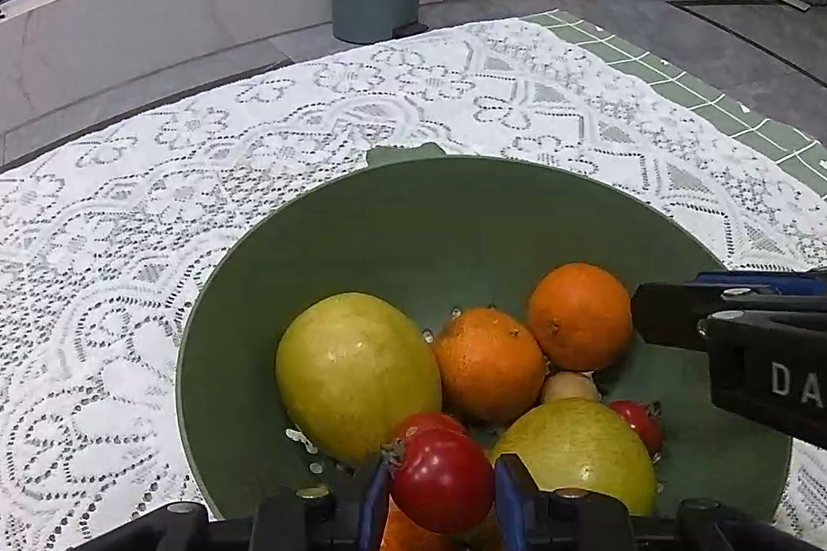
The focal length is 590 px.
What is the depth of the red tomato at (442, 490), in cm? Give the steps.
Physical size ≈ 2.6 cm
Edge pixels: (425, 530), (467, 437)
Size in pixels = √((467 - 425)² + (530 - 437)²) = 102 px
Depth = focal length · physical size / size in pixels = 590 · 2.6 / 102 = 15.0 cm
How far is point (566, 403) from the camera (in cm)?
19.1
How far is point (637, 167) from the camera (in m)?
0.39
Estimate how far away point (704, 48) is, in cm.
169.5
